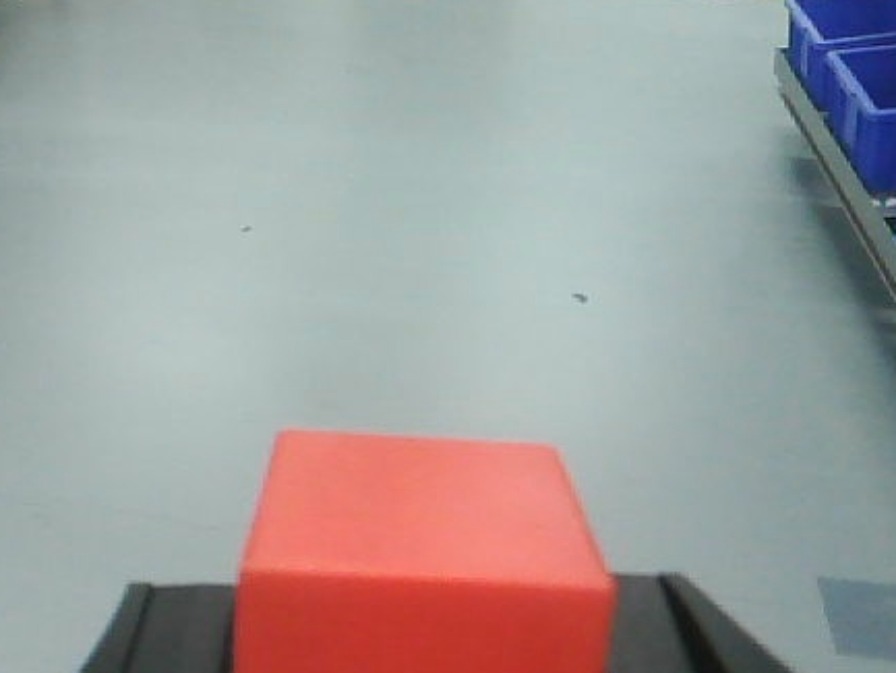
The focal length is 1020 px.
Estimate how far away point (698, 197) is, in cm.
231.8
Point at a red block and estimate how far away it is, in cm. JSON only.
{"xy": [429, 591], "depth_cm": 9.4}
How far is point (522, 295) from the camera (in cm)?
198.7
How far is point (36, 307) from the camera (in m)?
1.934
